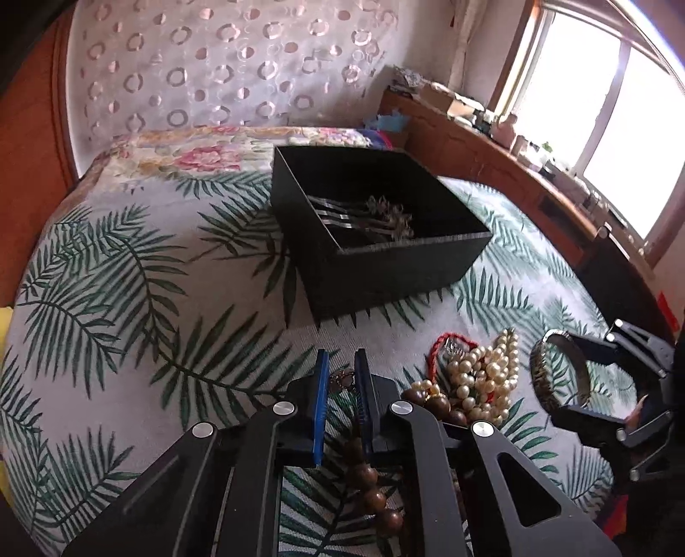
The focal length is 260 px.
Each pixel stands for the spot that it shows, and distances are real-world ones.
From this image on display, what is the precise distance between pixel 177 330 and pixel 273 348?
0.059 metres

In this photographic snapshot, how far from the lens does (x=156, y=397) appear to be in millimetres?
103

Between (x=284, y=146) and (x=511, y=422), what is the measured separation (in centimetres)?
25.8

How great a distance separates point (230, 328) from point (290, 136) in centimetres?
117.5

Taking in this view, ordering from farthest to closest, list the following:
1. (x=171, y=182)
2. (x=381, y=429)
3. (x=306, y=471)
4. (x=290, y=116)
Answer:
(x=290, y=116) → (x=171, y=182) → (x=306, y=471) → (x=381, y=429)

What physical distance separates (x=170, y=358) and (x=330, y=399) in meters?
0.090

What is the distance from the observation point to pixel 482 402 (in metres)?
0.132

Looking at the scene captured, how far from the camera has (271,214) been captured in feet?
0.688

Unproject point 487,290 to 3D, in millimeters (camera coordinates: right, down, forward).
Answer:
(131, -1, 211)

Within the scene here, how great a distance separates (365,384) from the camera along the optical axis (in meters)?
0.090

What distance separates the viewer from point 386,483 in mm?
104

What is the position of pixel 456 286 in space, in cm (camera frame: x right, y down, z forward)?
(9.4, -0.4, 20.3)

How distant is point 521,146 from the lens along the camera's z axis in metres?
1.094

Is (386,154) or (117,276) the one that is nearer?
(117,276)

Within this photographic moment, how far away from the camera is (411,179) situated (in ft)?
0.727

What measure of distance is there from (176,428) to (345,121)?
7.291 feet

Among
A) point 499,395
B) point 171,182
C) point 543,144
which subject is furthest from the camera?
point 543,144

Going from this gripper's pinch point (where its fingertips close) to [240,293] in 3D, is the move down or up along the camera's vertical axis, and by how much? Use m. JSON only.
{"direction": "up", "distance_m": 0.034}

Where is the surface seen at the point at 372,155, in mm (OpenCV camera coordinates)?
(27, -122, 212)

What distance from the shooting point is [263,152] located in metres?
0.898

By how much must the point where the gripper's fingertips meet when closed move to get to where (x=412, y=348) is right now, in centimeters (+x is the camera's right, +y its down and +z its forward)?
(4.4, 0.1, 2.7)

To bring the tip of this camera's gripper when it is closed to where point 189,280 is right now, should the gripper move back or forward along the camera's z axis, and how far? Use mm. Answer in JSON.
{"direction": "forward", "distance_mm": 21}

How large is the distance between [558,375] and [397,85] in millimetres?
2256

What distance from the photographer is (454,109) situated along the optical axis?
4.157ft

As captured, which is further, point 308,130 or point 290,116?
point 290,116

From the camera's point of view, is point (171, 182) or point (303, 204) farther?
point (171, 182)

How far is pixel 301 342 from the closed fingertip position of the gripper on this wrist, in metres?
0.027
